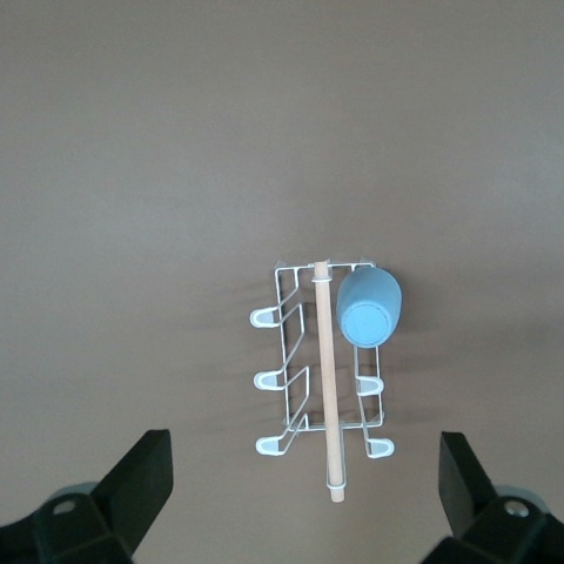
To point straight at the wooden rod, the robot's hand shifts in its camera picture up.
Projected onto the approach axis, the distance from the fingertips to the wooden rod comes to 28 centimeters.
